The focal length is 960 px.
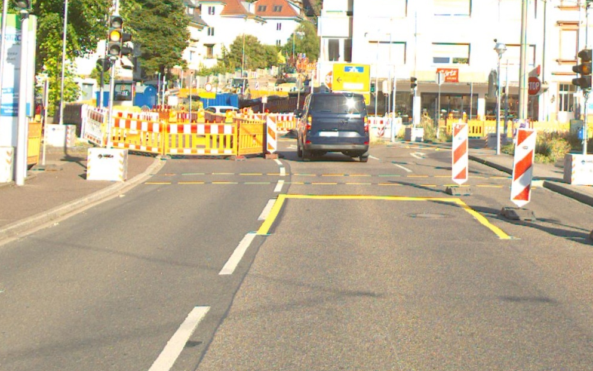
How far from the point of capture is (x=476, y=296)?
26.5ft

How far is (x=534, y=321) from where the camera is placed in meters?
7.09

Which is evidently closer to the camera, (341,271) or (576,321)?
(576,321)

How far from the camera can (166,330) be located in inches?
273

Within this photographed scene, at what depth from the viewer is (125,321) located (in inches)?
287

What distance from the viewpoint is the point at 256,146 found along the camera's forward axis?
1200 inches

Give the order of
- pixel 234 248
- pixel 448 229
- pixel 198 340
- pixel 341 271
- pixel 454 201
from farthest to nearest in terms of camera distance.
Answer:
pixel 454 201, pixel 448 229, pixel 234 248, pixel 341 271, pixel 198 340

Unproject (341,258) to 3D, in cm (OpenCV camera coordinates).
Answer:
(47, 72, 1009)

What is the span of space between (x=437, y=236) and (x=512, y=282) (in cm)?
310

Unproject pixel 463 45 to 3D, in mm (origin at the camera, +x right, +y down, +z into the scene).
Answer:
(10810, -8705, 61776)

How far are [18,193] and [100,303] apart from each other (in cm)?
927

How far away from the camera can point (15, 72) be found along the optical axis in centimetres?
1935

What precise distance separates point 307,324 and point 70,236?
581cm

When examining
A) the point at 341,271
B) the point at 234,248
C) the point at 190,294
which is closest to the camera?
the point at 190,294

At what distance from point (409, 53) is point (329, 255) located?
53.3 m

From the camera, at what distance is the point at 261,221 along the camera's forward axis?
13.5 metres

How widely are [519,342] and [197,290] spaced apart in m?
2.94

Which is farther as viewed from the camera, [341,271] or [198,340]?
[341,271]

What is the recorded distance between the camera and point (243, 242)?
37.0 ft

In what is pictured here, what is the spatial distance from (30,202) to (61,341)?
8797 millimetres

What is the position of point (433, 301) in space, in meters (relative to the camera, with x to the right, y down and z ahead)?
(1.12, 0.91, 7.86)

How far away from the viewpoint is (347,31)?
64058mm

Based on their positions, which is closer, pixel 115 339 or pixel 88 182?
pixel 115 339
